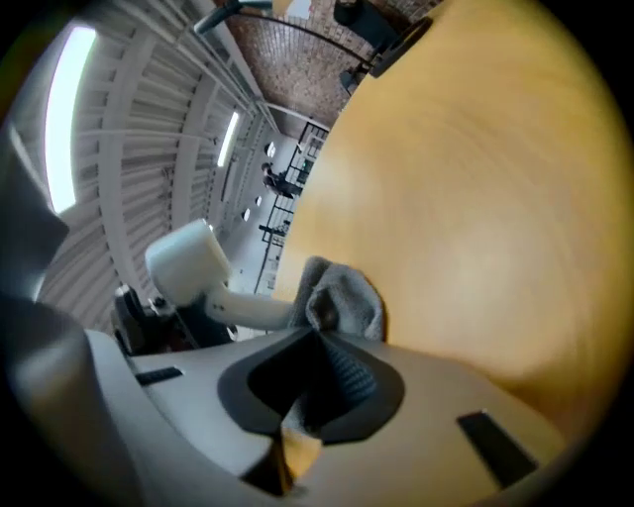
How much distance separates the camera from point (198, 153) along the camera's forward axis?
2.463m

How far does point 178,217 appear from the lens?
7.996 ft

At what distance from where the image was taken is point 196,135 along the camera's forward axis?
5.745ft

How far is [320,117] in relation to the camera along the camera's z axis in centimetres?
306.2

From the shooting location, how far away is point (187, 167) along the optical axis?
199.9cm

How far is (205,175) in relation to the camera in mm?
3199
